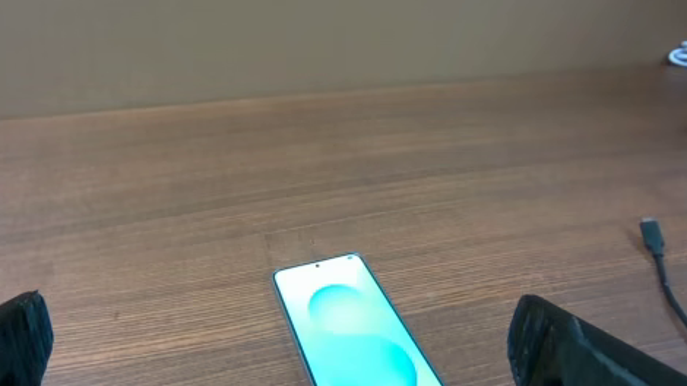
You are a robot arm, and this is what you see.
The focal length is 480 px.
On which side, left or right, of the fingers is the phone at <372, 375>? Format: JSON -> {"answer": "right"}
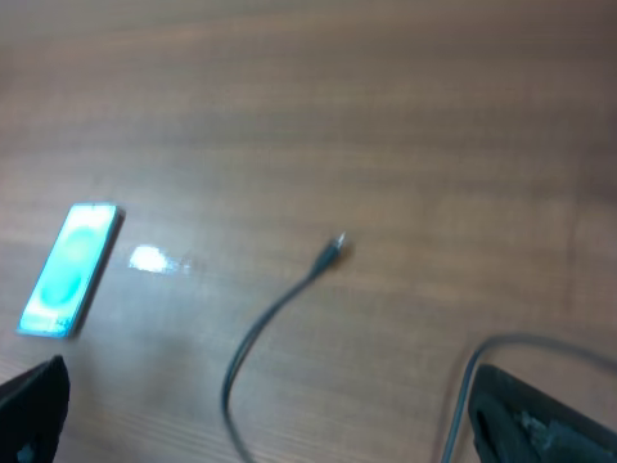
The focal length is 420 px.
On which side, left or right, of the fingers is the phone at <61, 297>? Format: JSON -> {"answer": "left"}
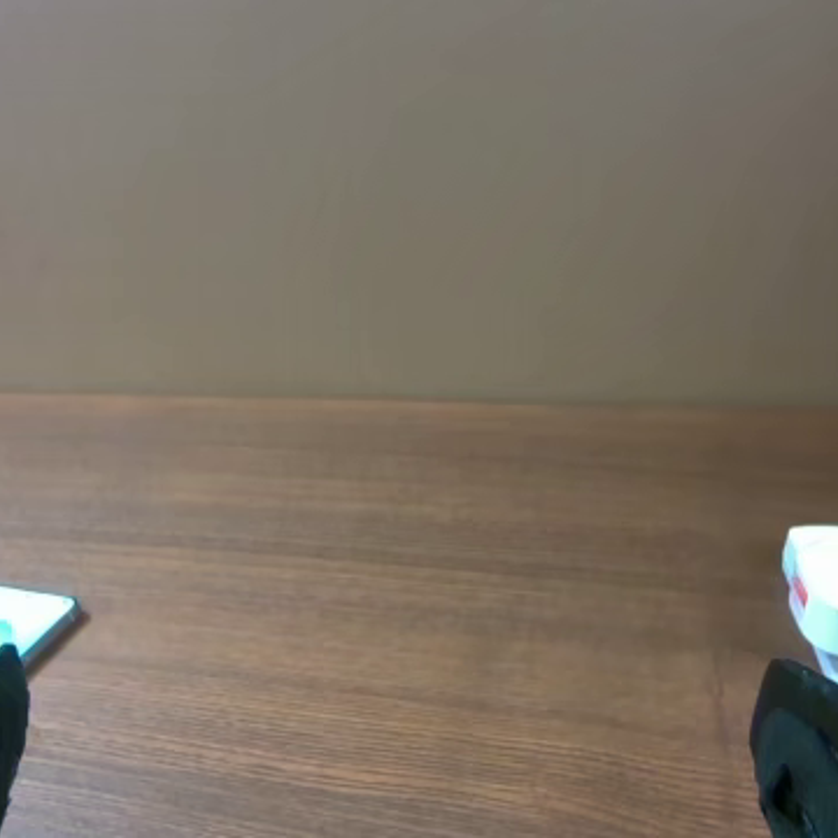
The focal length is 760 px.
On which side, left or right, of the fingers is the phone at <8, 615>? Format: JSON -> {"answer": "left"}
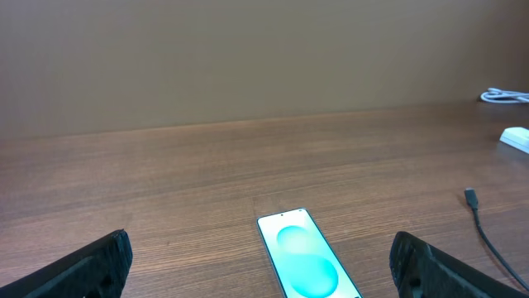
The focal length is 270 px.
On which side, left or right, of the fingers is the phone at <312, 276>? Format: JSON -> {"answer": "right"}
